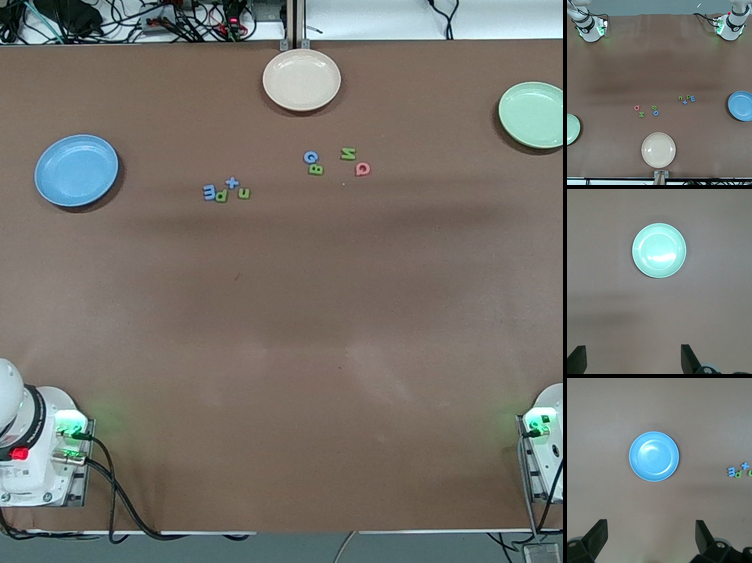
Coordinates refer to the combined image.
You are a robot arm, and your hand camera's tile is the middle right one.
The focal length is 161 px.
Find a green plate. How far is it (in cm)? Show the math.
Location: (658, 250)
Edge pixels: (632, 250), (686, 250)
Span in the image = 686 - 632 = 54 px
Actual span ≈ 19.7 cm
Depth = focal length * actual span / span in the image = 161 * 19.7 / 54 = 58.7 cm
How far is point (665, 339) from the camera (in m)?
0.642
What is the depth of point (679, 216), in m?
0.597
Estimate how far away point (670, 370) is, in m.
0.655
